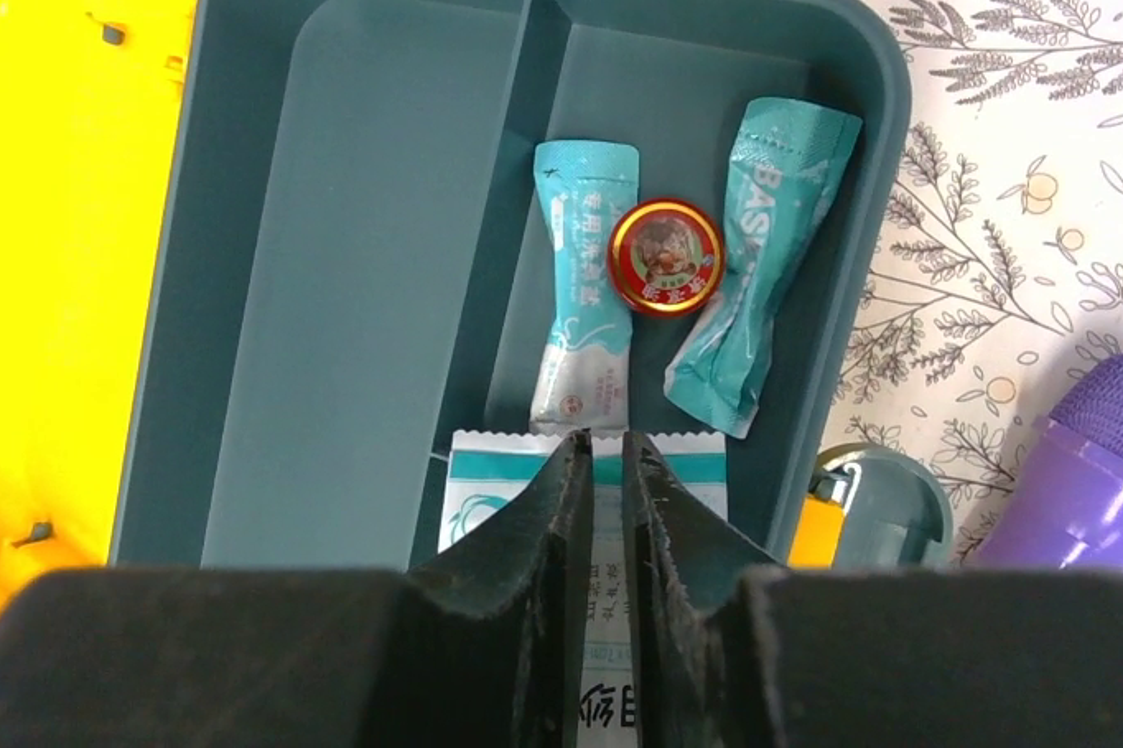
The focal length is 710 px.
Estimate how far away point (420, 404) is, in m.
0.18
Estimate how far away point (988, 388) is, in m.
0.24
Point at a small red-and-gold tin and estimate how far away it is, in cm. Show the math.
Location: (664, 241)
Edge pixels: (666, 200), (666, 315)
Span in pixels = 315 - 200 = 115 px
Real span: about 2.5 cm
Depth = focal length * real span / span in pixels = 710 * 2.5 / 115 = 15.4 cm
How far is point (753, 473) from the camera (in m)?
0.16
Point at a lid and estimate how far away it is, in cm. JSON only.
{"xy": [898, 526], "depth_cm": 15.3}
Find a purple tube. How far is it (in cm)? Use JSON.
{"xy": [1095, 516], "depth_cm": 20.2}
